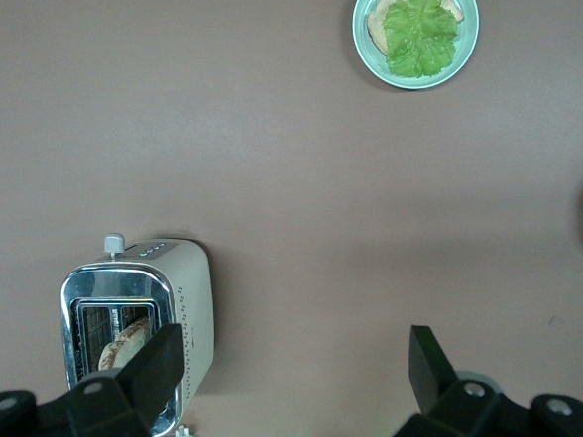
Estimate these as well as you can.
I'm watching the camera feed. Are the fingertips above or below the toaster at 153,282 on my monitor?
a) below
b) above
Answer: a) below
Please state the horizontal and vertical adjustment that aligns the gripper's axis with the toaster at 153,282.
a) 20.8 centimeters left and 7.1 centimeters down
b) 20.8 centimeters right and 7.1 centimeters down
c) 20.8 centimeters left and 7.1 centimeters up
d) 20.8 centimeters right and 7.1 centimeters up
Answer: a) 20.8 centimeters left and 7.1 centimeters down
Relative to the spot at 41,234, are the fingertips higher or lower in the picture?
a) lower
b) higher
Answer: a) lower
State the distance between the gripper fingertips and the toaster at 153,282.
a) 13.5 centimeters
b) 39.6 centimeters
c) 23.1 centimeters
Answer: b) 39.6 centimeters
